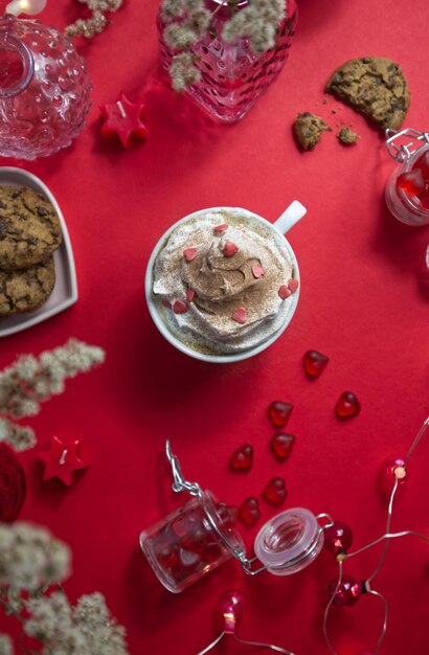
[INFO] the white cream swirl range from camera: 61.6cm.
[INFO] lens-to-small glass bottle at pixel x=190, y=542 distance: 67.6cm.
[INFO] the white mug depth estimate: 64.1cm.
